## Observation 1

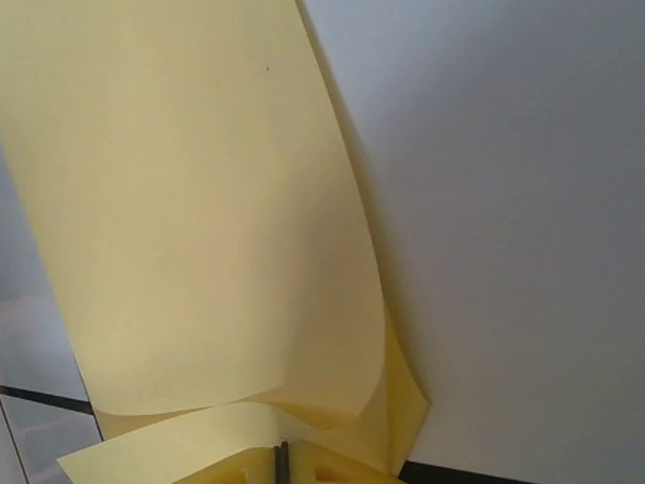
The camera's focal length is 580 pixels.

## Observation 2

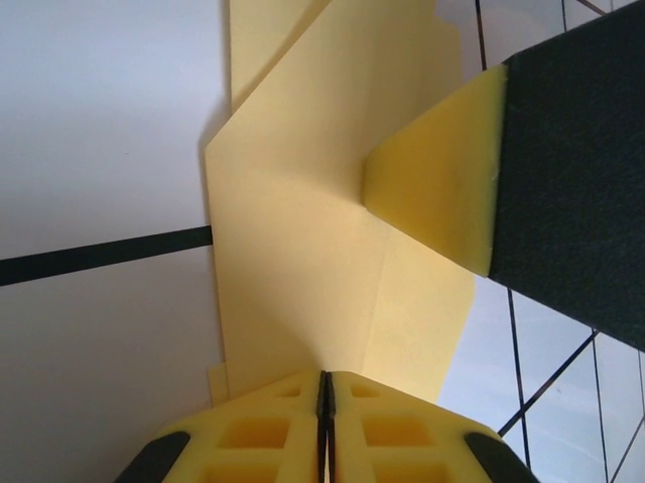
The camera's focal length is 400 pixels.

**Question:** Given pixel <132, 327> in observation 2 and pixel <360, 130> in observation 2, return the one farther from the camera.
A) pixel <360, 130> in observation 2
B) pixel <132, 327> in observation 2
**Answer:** A

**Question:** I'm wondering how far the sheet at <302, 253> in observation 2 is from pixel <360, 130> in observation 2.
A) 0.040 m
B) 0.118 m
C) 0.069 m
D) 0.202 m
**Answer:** A

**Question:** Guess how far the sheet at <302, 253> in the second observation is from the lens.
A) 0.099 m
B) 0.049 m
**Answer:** A

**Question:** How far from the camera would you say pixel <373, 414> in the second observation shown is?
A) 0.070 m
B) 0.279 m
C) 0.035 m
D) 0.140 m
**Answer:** A

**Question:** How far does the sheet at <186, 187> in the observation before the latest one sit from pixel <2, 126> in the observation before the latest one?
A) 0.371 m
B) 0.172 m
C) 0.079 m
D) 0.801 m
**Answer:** C

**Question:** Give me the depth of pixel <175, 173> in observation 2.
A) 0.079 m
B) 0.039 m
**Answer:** A

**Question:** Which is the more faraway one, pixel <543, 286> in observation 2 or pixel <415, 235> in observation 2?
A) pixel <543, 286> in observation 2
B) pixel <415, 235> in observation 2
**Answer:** B

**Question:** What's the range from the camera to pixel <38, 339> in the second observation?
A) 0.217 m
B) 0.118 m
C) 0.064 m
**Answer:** C

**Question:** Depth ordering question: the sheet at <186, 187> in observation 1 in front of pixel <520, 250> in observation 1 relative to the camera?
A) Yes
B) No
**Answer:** B

